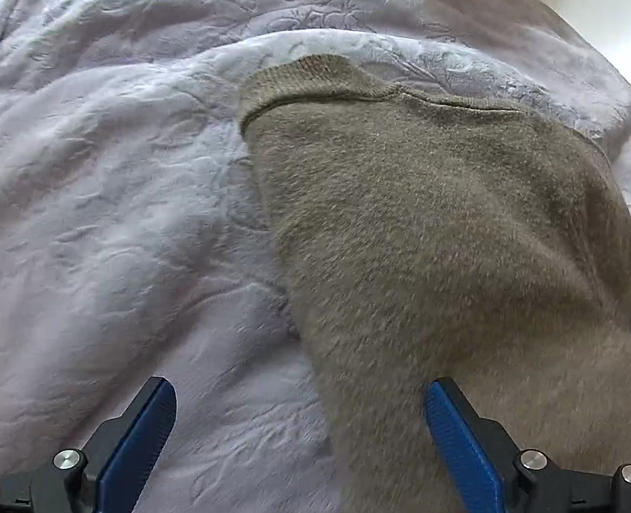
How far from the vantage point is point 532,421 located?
0.118 metres

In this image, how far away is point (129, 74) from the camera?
0.215 metres

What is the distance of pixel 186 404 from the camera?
0.144 meters

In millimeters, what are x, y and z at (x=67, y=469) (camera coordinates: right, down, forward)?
(-52, 44, 58)

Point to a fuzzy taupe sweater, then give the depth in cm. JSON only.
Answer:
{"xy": [443, 254], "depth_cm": 13.7}

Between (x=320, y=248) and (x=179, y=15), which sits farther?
(x=179, y=15)

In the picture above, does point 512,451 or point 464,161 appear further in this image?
point 464,161

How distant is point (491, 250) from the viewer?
140 millimetres

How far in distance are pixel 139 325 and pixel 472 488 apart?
0.467ft

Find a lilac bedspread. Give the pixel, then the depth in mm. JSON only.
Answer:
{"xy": [62, 204], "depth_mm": 168}

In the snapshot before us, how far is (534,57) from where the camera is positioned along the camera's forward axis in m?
0.277

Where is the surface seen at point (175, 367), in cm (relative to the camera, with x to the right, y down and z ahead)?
(-6.0, 4.7, 14.9)

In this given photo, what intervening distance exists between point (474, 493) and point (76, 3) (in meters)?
0.429

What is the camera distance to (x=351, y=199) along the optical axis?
15.0 centimetres

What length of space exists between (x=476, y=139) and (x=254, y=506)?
201 mm

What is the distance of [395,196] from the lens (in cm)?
15.0

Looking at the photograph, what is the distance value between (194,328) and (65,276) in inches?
2.80

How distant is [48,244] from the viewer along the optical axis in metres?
0.159

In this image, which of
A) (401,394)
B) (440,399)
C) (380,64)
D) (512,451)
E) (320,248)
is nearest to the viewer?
(512,451)
